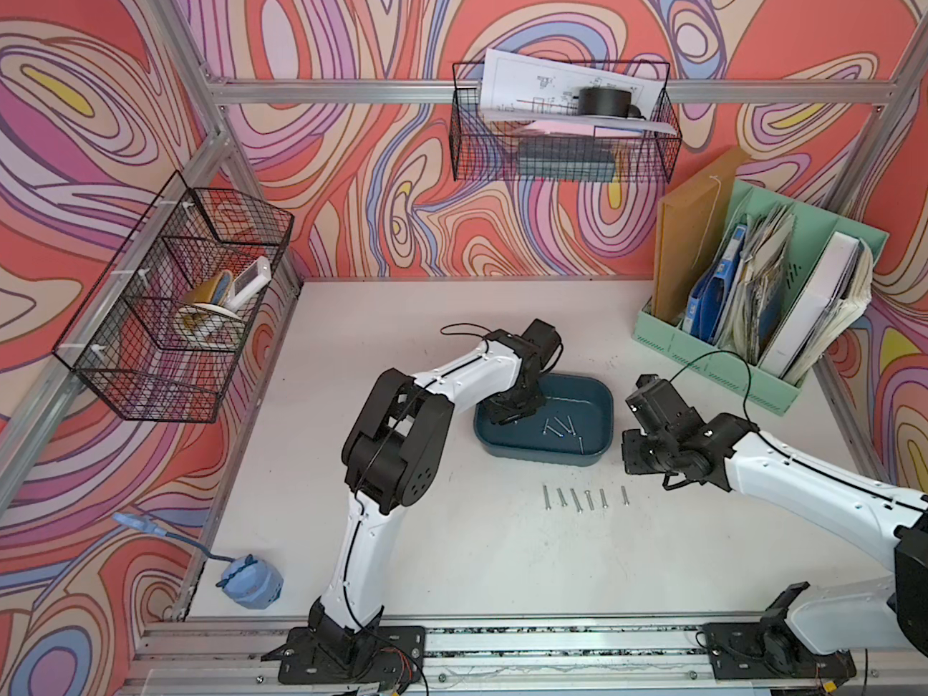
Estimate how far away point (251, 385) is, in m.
1.087
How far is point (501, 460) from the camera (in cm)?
92.7
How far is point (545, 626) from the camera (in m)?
0.781
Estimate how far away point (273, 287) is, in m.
1.192
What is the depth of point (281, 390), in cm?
105.6
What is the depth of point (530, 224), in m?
1.162
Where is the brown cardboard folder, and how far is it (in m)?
(688, 220), 0.886 m
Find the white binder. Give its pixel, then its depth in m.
(833, 271), 0.873 m
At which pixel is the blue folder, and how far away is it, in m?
(706, 305), 0.994 m
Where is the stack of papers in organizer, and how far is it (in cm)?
(767, 230), 95.0 cm
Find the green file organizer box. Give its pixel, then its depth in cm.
(760, 291), 91.0 cm
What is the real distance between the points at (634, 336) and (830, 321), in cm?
36.7
